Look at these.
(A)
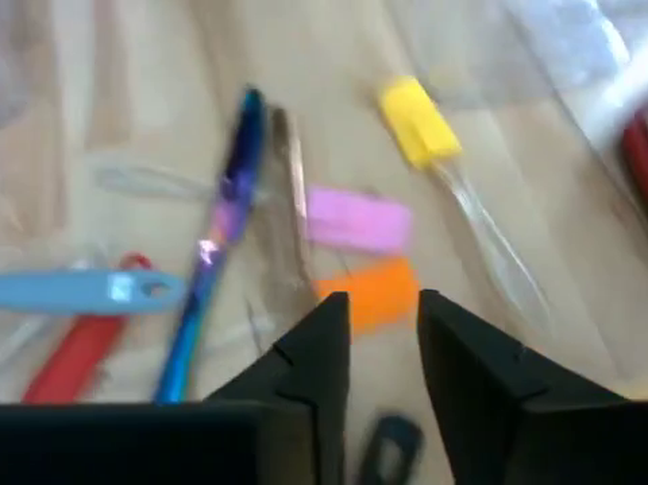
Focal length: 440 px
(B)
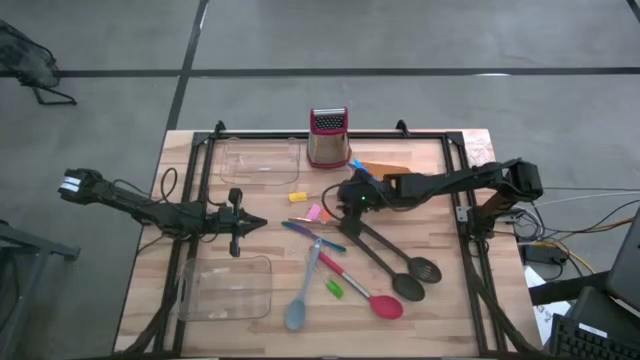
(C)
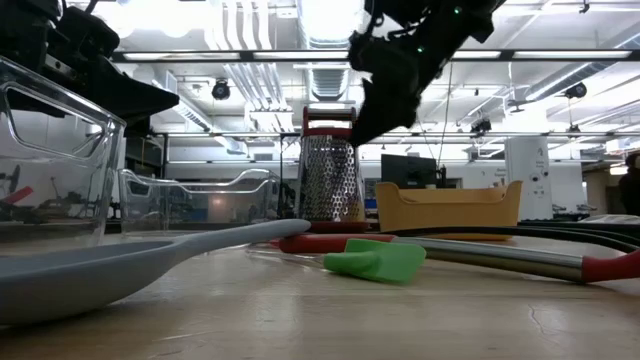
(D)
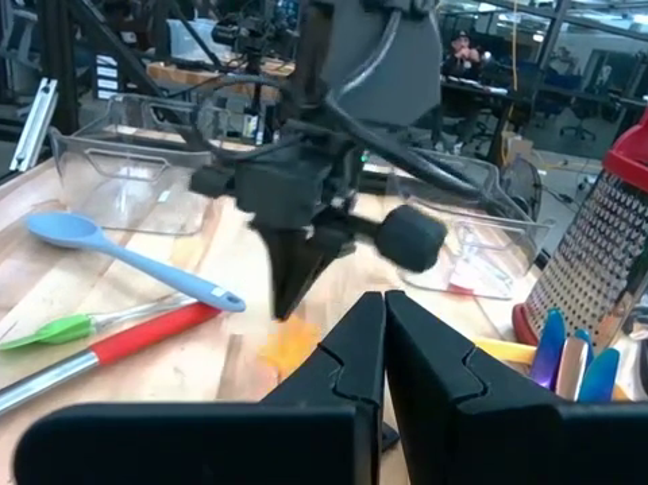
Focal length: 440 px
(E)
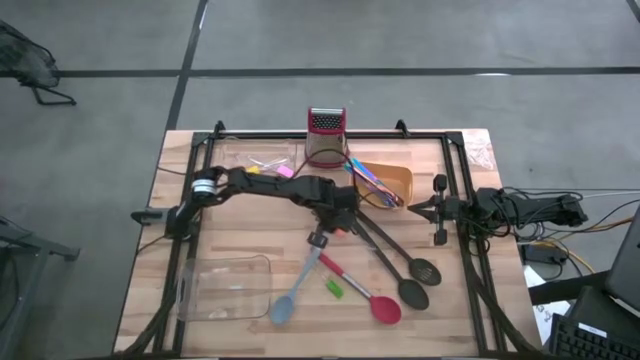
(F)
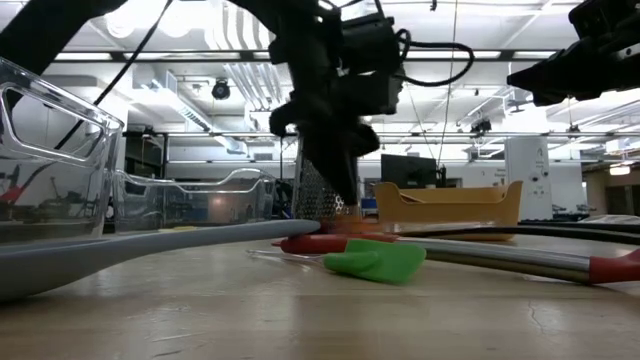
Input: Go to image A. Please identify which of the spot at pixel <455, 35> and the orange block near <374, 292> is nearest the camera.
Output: The orange block near <374, 292> is nearer the lens.
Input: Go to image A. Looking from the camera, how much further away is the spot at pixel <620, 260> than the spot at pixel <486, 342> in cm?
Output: My estimate is 17.9 centimetres.
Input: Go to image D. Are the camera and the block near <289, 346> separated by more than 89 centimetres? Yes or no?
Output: no
